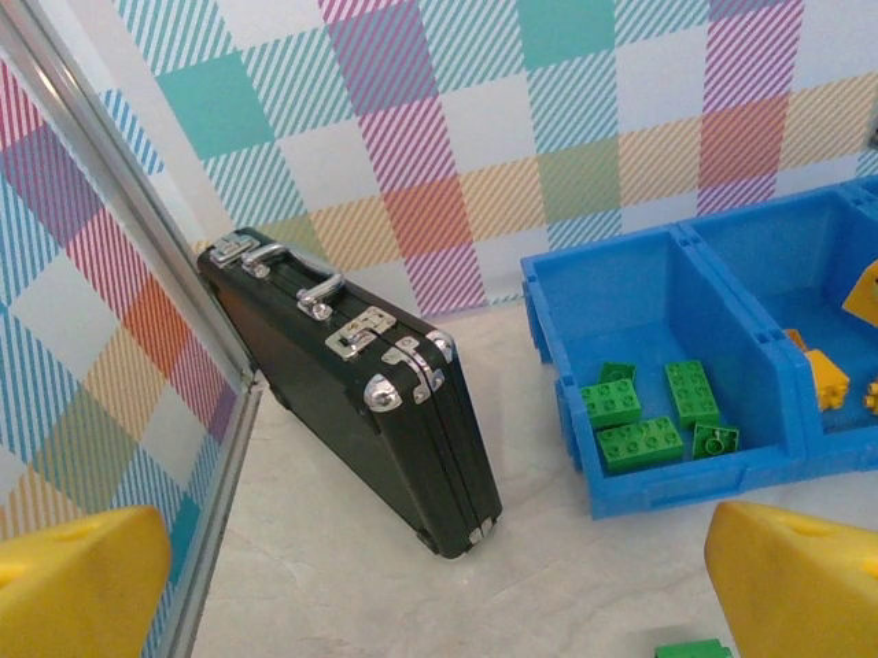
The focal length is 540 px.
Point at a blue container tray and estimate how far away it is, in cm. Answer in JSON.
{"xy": [708, 288], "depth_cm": 45.6}
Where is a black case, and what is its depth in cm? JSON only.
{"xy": [371, 376], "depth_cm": 30.7}
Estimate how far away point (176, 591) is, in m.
0.516
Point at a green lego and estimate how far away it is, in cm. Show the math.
Pixel: (690, 390)
Opposite edges: (674, 399), (710, 389)
Apparent size = √((710 − 674)² + (399 − 389)²) = 37 px
Physical size ≈ 3.2 cm
Distance = focal length × physical size / apparent size = 540 × 3.2 / 37 = 46.7 cm
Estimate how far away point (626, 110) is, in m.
0.555
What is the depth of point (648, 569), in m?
0.395
